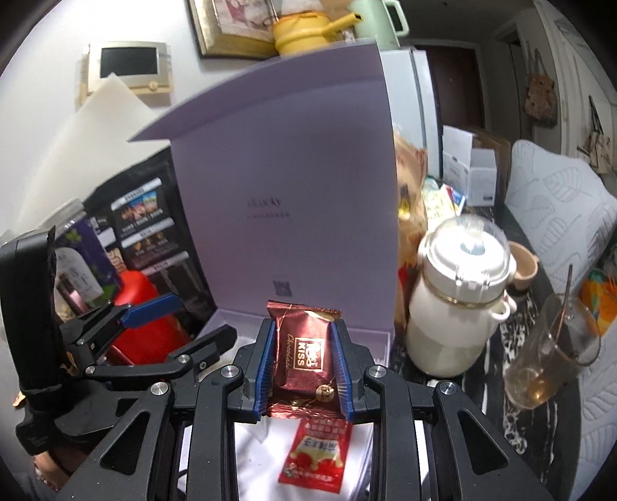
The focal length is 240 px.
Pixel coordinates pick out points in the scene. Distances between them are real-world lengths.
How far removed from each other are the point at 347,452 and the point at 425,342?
129 mm

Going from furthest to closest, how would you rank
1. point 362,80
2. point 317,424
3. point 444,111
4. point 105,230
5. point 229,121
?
point 444,111 → point 105,230 → point 317,424 → point 229,121 → point 362,80

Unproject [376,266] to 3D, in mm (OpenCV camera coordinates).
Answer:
(60, 3, 190)

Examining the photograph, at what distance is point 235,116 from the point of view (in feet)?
0.540

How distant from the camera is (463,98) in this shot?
83.21 inches

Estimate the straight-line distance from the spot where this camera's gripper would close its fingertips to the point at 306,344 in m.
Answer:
0.022

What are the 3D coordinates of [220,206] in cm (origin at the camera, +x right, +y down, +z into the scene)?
(-8.1, -5.5, 21.8)

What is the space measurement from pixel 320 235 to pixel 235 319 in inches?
6.75

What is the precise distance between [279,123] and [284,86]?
0.101 feet

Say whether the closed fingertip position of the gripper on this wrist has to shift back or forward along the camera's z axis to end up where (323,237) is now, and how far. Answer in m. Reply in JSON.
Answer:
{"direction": "forward", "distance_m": 0.065}

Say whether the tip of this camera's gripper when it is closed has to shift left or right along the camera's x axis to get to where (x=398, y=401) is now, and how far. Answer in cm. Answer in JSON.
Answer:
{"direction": "right", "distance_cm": 2.8}

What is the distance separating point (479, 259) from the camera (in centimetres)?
13.9

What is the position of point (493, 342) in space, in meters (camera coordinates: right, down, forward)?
(0.241, 0.101, 0.218)

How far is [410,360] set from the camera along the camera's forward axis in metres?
0.237

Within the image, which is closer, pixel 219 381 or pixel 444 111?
pixel 219 381

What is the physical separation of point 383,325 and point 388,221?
0.106 m

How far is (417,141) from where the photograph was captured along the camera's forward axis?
25.81 inches

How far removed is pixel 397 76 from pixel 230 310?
0.808 m

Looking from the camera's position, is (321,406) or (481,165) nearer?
(321,406)

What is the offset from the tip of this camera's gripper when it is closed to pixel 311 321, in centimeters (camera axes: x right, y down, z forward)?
(0.3, -0.7, -1.3)

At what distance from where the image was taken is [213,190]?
0.211 m

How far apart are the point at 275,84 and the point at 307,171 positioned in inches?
2.83

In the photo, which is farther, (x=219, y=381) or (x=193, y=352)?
(x=193, y=352)

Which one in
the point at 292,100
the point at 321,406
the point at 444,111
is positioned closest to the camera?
the point at 321,406

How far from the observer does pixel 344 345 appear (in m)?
0.093

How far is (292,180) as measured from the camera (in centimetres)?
17.9

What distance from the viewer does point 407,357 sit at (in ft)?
0.795
